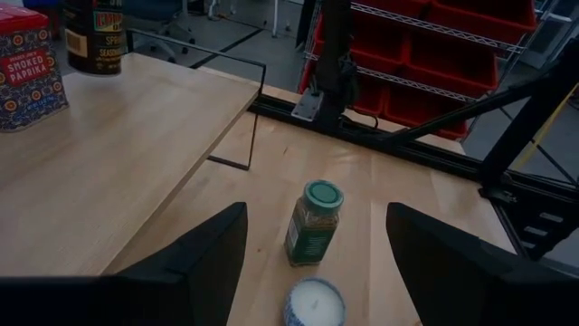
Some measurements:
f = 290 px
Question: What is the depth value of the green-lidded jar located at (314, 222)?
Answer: approx. 31.9 cm

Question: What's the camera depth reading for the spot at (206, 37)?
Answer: approx. 362.4 cm

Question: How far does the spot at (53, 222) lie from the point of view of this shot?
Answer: approx. 17.5 cm

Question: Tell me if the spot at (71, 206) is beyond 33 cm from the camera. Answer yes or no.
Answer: no

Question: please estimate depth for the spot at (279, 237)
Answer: approx. 39.6 cm

